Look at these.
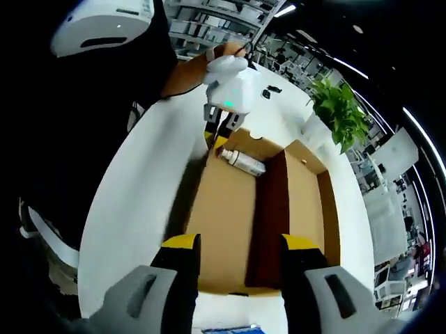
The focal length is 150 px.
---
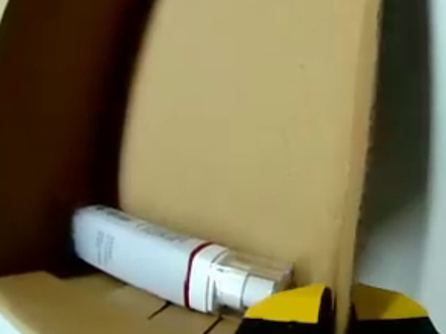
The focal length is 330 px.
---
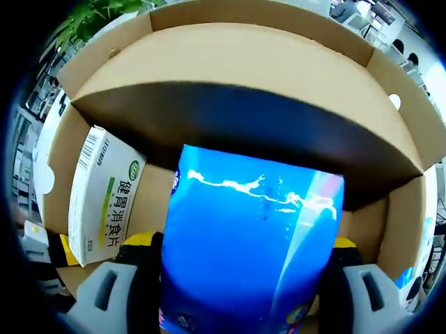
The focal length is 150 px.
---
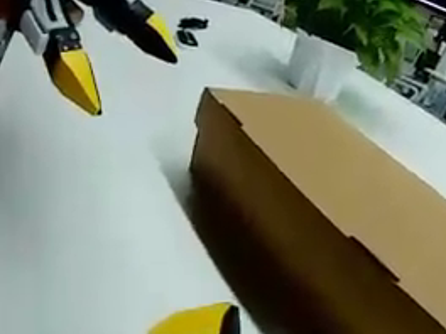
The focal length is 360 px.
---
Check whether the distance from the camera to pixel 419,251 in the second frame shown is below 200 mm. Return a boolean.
True

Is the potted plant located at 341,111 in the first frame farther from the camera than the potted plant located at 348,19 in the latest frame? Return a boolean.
False

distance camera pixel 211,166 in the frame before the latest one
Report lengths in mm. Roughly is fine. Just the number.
76

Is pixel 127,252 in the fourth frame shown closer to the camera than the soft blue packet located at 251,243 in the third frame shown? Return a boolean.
False

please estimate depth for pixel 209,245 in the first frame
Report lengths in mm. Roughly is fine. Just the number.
233

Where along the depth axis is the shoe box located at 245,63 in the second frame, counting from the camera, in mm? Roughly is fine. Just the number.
159

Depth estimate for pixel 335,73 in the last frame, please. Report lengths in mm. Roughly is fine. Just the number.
720

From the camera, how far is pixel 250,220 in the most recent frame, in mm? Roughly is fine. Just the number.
291

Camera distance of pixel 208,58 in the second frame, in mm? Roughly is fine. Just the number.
168

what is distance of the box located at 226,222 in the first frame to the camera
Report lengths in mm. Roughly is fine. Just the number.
271

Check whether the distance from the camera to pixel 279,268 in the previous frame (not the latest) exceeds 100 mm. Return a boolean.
False

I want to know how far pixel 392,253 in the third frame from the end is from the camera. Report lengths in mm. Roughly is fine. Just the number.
133

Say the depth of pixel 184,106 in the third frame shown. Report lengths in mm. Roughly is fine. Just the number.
60

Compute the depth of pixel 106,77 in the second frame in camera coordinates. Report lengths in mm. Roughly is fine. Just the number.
187

